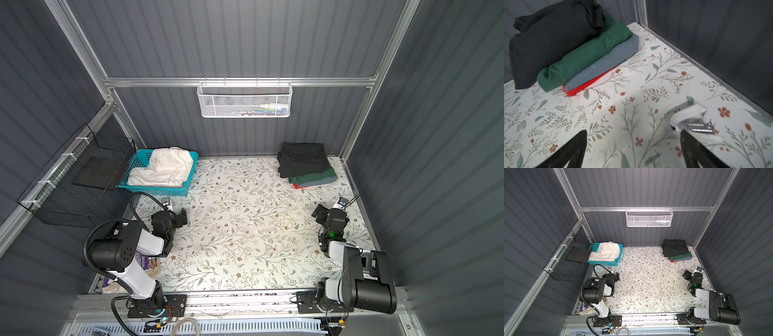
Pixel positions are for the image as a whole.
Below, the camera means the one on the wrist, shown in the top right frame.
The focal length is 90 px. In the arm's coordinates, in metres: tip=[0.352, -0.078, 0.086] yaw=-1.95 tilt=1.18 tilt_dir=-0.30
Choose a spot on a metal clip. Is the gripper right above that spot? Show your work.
Metal clip: pixel (692, 116)
Spot straight below the gripper: (643, 147)
Offset right in the picture ≈ 0.078 m
Offset up in the picture ≈ 0.029 m
Picture right, in the arm's axes = (cos(yaw), sin(yaw)) = (cos(-1.95), sin(-1.95)) = (-0.370, -0.929)
Picture up, in the arm's axes = (-sin(yaw), cos(yaw)) = (0.929, -0.370)
Move = offset right × picture right + offset up × picture up = 0.078 × (-0.370, -0.929) + 0.029 × (0.929, -0.370) = (-0.002, -0.083) m
Goal = tip + move = (0.352, -0.078) + (-0.002, -0.083) = (0.350, -0.161) m
Length of the move = √((-0.002)² + (-0.083)²) = 0.083 m
Lined up (within 0.02 m)? 0.083 ≥ 0.02, so no
